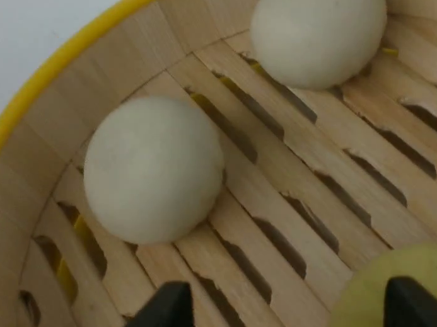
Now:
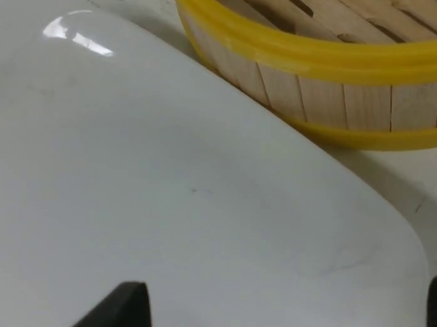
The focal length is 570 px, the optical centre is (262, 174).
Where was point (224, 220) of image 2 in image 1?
out of view
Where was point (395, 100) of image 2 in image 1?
out of view
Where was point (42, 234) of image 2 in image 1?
out of view
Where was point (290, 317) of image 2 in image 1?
out of view
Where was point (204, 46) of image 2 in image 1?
out of view
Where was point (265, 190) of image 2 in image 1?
out of view
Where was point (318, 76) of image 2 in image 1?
out of view
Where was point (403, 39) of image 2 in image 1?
out of view
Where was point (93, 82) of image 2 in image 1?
out of view
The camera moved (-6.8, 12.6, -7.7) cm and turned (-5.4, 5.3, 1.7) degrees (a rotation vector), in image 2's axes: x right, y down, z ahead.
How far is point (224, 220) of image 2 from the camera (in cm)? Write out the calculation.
Match in image 1: out of view, so can't triangulate
Estimated depth ~ 25.2 cm
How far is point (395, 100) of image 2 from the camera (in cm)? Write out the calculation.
Match in image 1: out of view, so can't triangulate
Estimated depth ~ 21.9 cm
